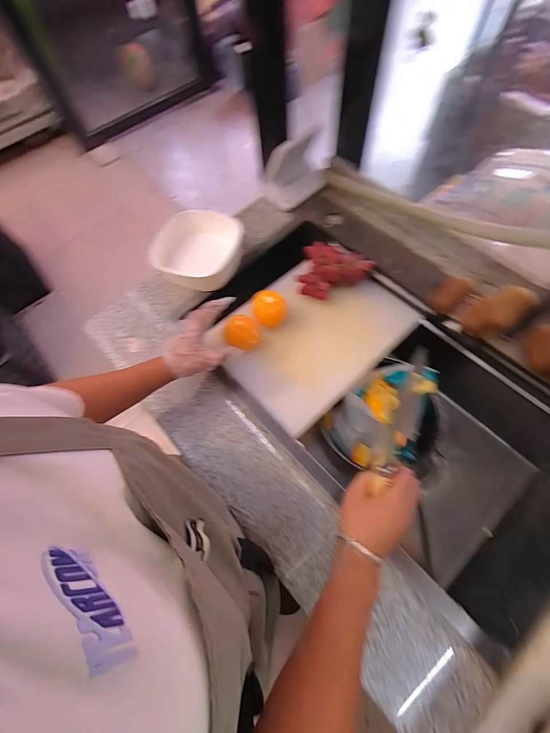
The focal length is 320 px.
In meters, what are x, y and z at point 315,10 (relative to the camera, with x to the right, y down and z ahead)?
(0.200, -1.737, 1.574)

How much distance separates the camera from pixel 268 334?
0.59m

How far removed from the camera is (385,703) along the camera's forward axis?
39.0 cm

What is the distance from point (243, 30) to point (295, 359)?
2273 millimetres

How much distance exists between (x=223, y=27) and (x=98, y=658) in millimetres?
2923

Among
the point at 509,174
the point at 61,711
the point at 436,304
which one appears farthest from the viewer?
the point at 509,174

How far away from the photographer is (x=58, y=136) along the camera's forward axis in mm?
1863

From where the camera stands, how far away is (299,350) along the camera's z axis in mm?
589

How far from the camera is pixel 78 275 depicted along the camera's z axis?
1.72 m

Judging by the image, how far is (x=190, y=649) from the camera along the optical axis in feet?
0.59

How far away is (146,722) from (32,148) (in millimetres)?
2610

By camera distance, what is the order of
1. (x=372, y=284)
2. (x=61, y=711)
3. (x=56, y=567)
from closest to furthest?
1. (x=61, y=711)
2. (x=56, y=567)
3. (x=372, y=284)

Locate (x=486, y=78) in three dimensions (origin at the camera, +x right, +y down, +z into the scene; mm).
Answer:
(822, -1120, 1257)

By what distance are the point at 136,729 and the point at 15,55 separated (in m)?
2.56

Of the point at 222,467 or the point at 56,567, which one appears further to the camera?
the point at 222,467

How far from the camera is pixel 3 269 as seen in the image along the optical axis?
1.48 m

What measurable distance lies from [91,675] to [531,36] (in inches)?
72.24

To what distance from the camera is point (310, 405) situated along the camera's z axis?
0.55 meters

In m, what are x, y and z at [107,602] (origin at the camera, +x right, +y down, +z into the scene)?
(-0.093, 0.131, 0.179)

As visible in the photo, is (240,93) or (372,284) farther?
(240,93)

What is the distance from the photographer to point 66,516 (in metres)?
0.20

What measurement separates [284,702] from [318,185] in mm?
814

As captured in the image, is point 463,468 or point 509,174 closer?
point 463,468
